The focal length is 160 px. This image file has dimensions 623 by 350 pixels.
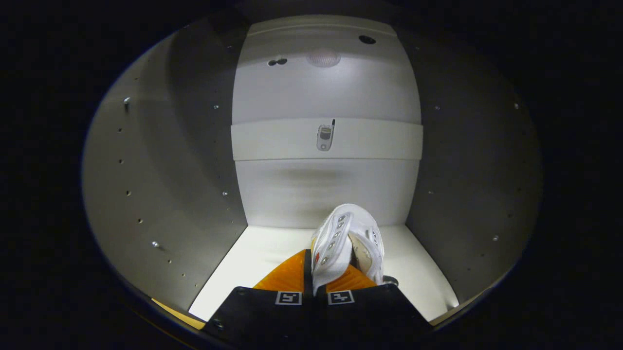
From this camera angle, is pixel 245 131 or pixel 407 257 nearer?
pixel 407 257

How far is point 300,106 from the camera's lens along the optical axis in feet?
0.761

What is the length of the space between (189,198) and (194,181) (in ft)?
0.092

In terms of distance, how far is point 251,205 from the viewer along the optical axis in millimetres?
300

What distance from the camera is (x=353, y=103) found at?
22.5 centimetres

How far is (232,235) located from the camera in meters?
0.250

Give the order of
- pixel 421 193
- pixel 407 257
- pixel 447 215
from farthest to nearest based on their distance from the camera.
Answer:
pixel 421 193, pixel 407 257, pixel 447 215

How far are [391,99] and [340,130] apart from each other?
0.376 feet

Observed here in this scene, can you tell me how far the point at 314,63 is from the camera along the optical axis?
203mm

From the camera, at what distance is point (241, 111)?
23.7 cm

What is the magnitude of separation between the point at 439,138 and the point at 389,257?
230mm

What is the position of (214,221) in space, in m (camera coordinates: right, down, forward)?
(-0.156, 0.071, 0.204)

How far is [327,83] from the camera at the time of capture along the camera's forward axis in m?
0.216

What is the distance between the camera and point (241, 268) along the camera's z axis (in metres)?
0.191

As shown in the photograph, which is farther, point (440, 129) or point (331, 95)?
point (331, 95)

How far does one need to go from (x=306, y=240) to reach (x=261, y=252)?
0.086 m

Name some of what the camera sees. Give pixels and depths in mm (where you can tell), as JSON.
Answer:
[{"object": "open shoe cabinet", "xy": [194, 160], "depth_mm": 165}, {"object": "cabinet floor", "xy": [258, 262], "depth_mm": 209}, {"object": "white shoe", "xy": [345, 238]}, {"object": "round lamp", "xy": [323, 58]}]

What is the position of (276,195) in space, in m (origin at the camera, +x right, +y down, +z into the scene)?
(-0.072, 0.029, 0.286)
